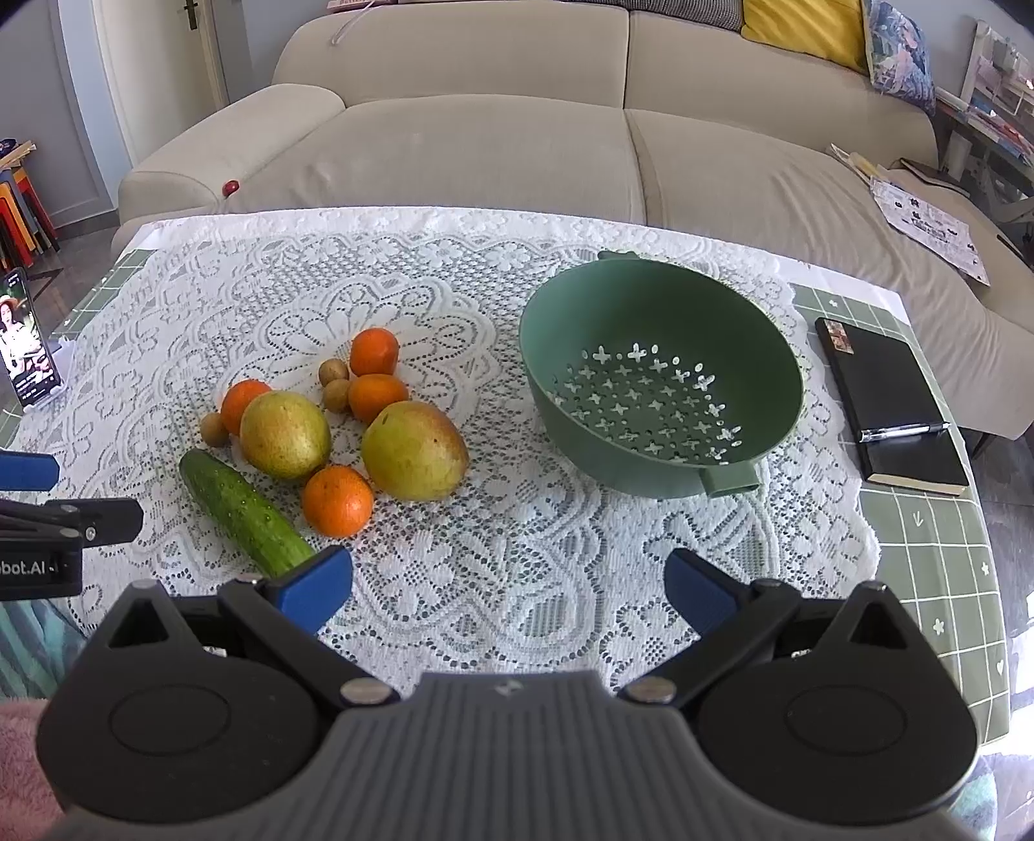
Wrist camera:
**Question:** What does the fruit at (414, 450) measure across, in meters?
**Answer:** 0.066 meters

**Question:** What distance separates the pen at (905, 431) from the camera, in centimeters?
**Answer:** The pen at (905, 431) sits about 33.7 centimeters away.

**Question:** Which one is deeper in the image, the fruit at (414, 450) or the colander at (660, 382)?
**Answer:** The colander, I'd say.

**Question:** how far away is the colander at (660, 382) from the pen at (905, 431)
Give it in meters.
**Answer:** Best guess: 0.249 meters.

